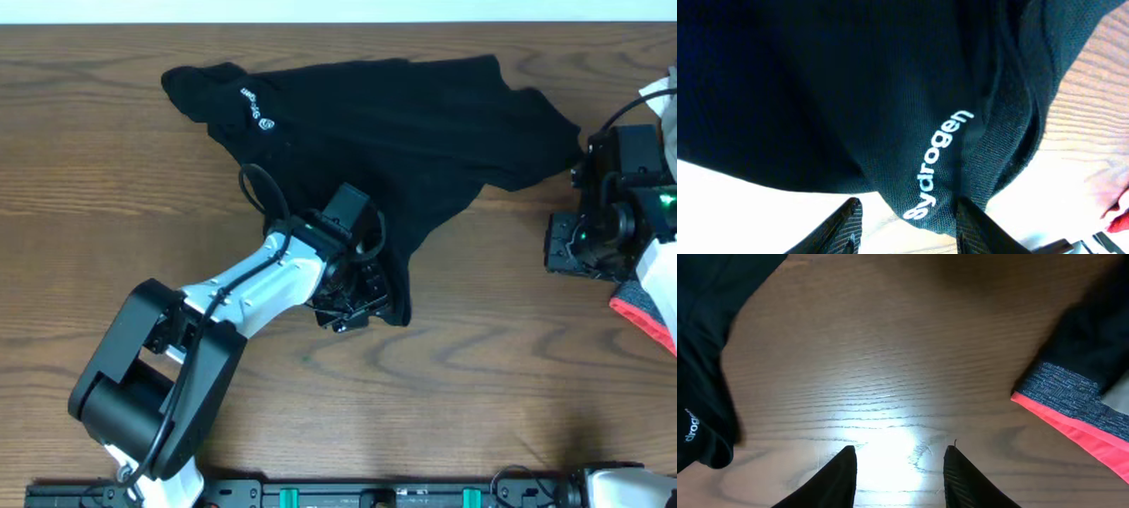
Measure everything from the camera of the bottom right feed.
Input: Horizontal alignment with the coral-pink garment at (1082,433) requires moving which way, left or right?
Output: right
Input: How much more must the gripper move forward for its fingers to be level with the coral-pink garment at (1082,433)?
Output: 109 mm
